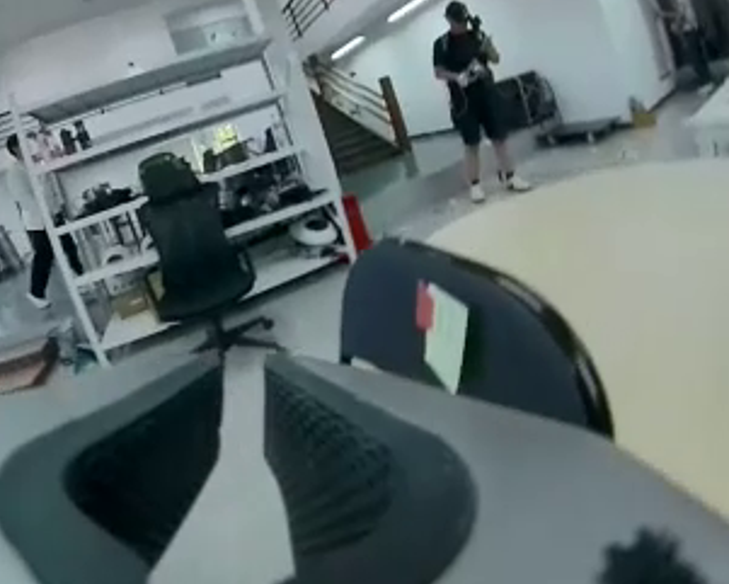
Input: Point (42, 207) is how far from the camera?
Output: 1.61m
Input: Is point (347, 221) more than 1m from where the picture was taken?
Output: yes
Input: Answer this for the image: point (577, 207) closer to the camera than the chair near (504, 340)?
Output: no
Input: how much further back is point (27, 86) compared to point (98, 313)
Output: 1.46m
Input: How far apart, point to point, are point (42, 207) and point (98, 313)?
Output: 1.11m
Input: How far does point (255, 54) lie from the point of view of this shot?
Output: 2.40m
